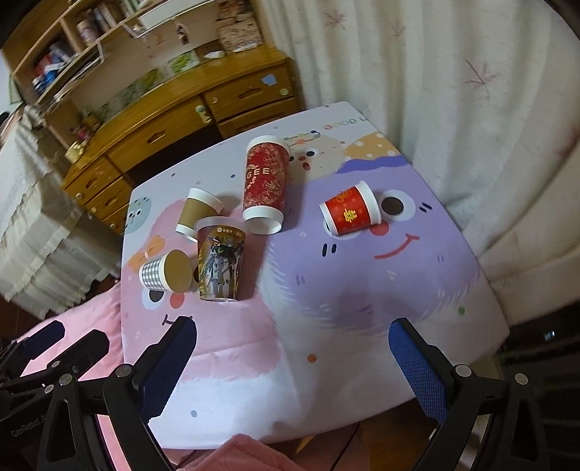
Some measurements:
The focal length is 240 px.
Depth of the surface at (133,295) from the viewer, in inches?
16.3 inches
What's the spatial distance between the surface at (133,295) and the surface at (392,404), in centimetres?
50.9 centimetres
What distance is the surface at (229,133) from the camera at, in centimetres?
93.4 centimetres
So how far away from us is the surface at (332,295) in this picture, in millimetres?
335 millimetres
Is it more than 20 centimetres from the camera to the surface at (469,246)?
Yes
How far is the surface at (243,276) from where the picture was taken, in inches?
15.0 inches
